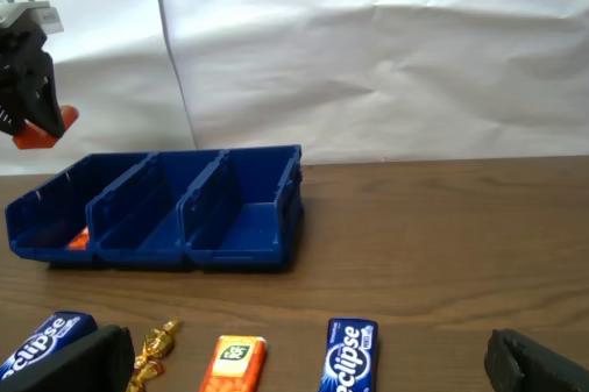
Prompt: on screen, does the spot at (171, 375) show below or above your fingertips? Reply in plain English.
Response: In the image, the spot at (171, 375) is below the fingertips.

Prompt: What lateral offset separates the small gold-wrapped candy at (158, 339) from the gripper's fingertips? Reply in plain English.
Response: 131 millimeters left or so.

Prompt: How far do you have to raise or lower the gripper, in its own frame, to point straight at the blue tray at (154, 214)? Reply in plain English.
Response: Shift 158 millimeters down.

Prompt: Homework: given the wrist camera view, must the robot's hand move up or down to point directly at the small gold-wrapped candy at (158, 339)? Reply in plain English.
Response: Down from the camera's view.

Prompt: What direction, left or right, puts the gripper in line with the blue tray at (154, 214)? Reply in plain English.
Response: Left, no doubt.

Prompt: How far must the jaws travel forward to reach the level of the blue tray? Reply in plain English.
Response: Roughly 349 millimeters.

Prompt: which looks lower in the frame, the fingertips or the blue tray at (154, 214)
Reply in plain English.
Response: In the frame, the fingertips appear lower than the blue tray at (154, 214).

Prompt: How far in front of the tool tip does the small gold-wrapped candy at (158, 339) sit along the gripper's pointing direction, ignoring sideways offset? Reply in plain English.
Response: Still 152 millimeters.

